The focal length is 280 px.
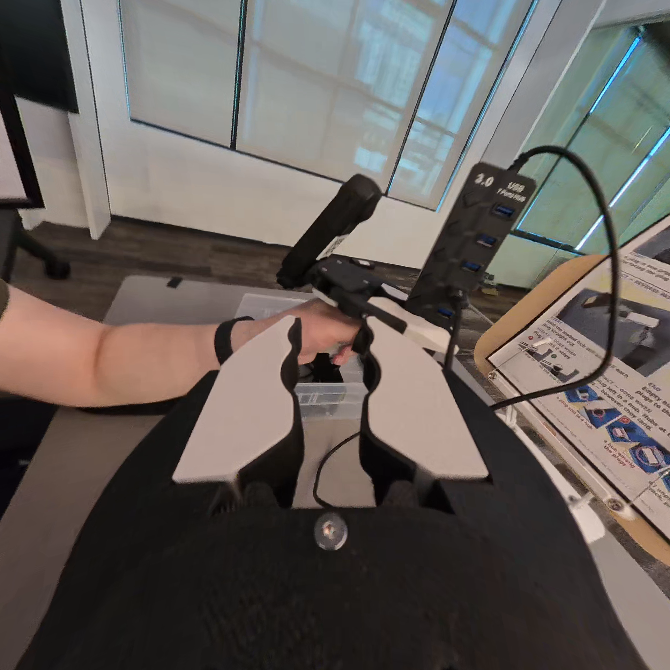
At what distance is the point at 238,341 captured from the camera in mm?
282

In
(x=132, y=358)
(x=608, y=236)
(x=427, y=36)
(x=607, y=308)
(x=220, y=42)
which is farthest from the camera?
(x=427, y=36)

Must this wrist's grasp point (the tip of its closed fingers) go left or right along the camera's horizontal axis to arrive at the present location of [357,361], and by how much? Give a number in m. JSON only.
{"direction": "right", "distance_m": 0.049}

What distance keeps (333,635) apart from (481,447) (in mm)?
49

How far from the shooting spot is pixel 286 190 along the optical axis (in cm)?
261.1

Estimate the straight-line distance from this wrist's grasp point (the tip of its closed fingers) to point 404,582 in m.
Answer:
0.112

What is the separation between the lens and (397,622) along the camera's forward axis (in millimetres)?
40

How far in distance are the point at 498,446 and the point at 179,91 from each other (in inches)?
114.06

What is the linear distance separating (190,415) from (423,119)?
135.23 inches

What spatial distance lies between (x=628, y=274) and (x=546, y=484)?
0.472 m

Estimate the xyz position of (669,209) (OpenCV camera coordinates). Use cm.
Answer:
(537.5, -201.0, 451.7)

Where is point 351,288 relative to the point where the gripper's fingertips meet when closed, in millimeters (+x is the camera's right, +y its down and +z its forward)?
(15, -34, 101)

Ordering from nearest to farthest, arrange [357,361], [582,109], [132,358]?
[132,358] → [357,361] → [582,109]

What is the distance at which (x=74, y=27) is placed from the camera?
5.364ft

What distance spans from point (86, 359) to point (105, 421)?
9.3 cm

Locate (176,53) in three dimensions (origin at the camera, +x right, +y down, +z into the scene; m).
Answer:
(-1.084, -1.921, 1.916)

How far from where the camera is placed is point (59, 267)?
1578 mm

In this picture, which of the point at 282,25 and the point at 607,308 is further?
the point at 282,25

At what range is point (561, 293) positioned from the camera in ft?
1.385

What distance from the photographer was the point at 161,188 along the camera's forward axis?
2.298 m

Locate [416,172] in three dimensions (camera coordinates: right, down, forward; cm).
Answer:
(86.2, -171.0, 296.0)

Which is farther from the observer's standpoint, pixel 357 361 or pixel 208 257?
pixel 208 257

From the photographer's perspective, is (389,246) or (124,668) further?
(389,246)

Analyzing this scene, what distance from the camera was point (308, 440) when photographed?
0.415 metres

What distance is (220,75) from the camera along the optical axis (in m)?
2.051

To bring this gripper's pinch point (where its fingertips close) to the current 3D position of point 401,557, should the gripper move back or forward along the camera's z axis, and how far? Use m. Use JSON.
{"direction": "back", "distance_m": 0.098}

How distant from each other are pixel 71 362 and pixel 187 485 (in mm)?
347
